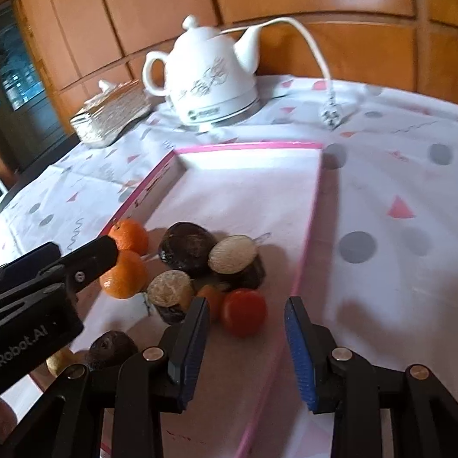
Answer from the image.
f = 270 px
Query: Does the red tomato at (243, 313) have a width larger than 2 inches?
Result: No.
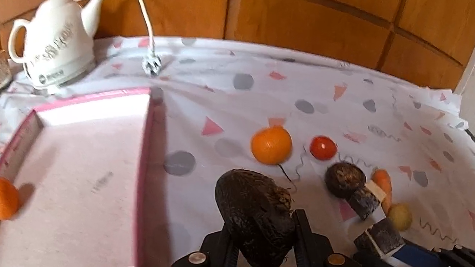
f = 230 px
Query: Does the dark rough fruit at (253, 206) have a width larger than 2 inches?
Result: No.
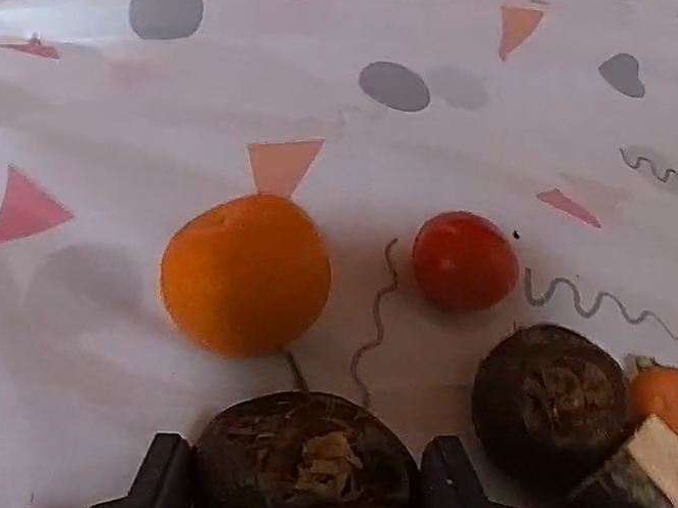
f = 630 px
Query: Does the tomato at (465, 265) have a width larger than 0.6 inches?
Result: Yes.
